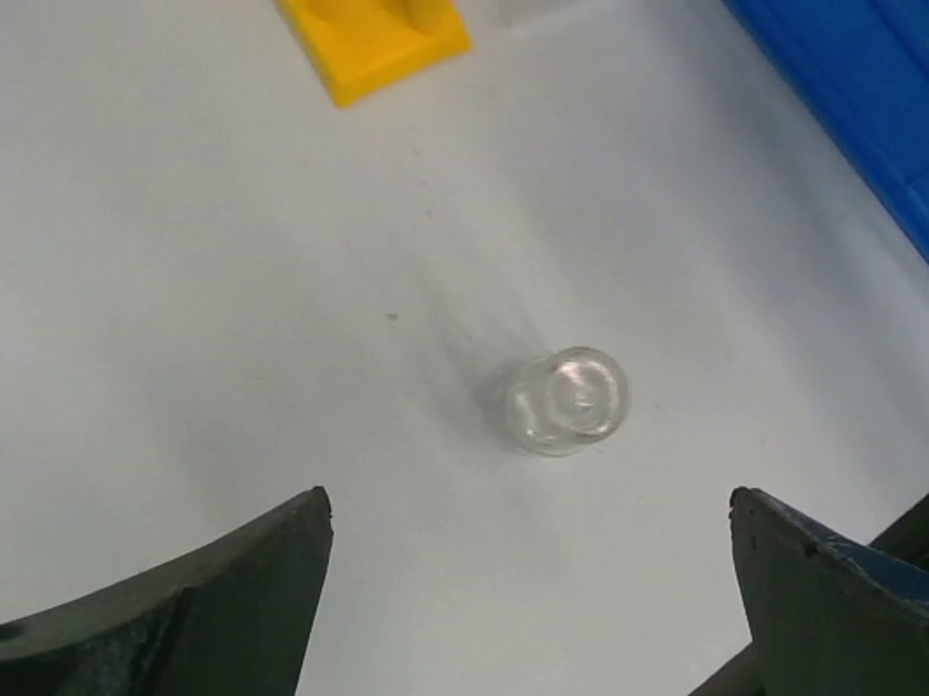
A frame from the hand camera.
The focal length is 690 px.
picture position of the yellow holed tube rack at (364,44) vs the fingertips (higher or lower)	higher
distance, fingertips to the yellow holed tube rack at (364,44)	29 centimeters
